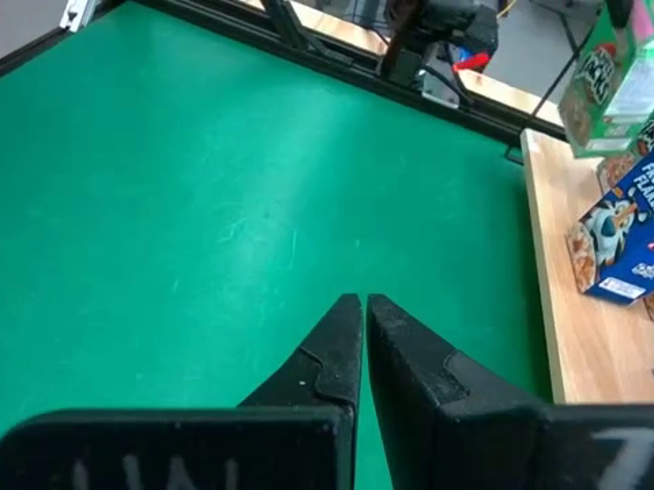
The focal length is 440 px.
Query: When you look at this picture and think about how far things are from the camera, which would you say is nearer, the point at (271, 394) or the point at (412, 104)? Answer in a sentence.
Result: Depth-wise, of the point at (271, 394) and the point at (412, 104), the nearer is the point at (271, 394).
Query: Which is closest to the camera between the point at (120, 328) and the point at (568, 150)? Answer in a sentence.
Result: The nearer to the camera, of the point at (120, 328) and the point at (568, 150), is the point at (120, 328).
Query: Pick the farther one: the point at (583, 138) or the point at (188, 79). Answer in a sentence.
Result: Comparing how far the point at (583, 138) and the point at (188, 79) are from the camera, the farther is the point at (188, 79).
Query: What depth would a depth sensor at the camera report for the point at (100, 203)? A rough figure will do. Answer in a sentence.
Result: The point at (100, 203) has a depth from the camera of 349 mm.
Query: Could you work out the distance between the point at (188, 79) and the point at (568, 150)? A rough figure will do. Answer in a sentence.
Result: The distance separating the point at (188, 79) and the point at (568, 150) is roughly 442 mm.
